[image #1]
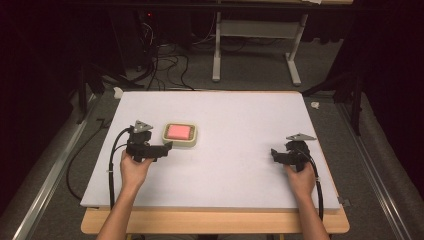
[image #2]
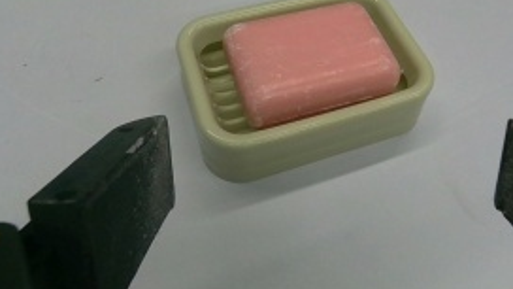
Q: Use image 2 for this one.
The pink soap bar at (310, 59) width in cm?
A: Just about 7.4 cm.
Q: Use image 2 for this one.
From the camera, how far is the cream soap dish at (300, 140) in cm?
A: About 19.2 cm from the camera.
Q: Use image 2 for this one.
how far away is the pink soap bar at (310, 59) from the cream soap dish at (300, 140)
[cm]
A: Roughly 3.8 cm.
